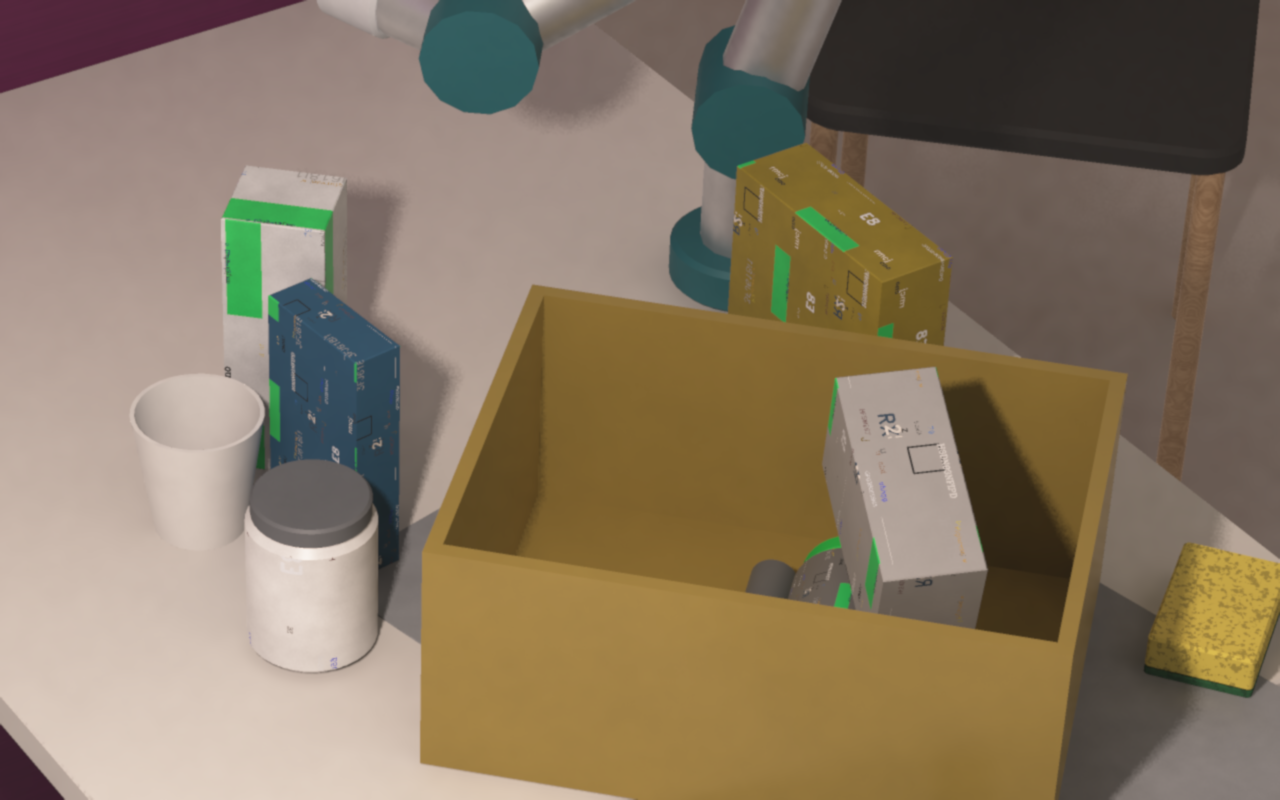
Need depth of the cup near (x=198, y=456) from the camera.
2.73 metres.
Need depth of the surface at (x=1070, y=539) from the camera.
2.78 metres.
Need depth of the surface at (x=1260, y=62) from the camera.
5.03 metres.
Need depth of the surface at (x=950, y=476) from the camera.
2.56 metres.
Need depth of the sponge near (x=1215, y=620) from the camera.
2.72 metres.
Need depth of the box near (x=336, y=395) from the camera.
2.70 metres.
